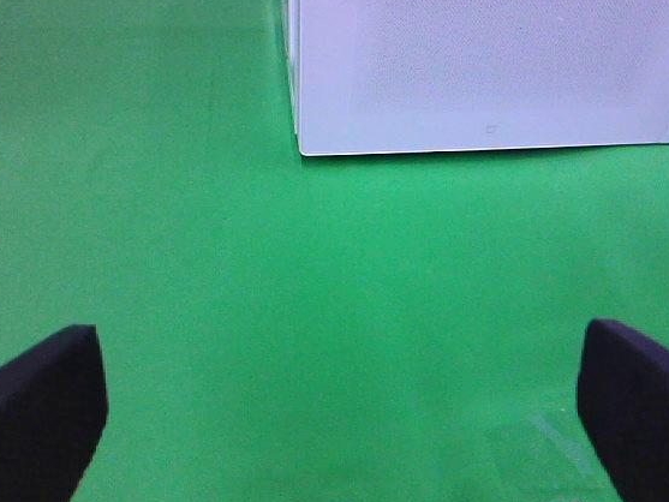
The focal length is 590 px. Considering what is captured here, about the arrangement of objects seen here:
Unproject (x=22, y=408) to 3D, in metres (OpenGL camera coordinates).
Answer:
(-0.048, -0.024, -0.094)

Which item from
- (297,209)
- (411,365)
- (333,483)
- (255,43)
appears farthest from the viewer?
(255,43)

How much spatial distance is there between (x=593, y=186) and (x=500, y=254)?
123mm

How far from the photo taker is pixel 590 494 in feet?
1.183

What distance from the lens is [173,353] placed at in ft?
1.352

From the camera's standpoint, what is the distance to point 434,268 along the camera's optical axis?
460mm

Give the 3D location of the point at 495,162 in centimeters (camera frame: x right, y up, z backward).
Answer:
(14.6, 8.0, -53.3)

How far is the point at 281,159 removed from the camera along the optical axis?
1.741 feet

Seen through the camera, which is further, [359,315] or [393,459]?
[359,315]

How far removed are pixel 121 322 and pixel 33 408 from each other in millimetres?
346

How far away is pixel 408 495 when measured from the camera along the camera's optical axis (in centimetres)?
35.9

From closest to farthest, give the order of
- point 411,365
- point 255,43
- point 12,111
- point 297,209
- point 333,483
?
point 333,483
point 411,365
point 297,209
point 12,111
point 255,43

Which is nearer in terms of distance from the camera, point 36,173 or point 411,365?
point 411,365

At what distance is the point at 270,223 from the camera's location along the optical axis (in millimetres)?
483

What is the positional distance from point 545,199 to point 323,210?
19.1 centimetres

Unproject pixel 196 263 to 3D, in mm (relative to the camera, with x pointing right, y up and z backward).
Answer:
(-106, -9, -458)

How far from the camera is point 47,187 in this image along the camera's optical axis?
0.504 m

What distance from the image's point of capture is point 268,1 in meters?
0.698

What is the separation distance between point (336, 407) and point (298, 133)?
0.775 feet

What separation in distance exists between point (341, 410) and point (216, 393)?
0.082 m

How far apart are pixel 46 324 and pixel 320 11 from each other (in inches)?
11.36

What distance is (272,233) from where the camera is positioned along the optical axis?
0.477m
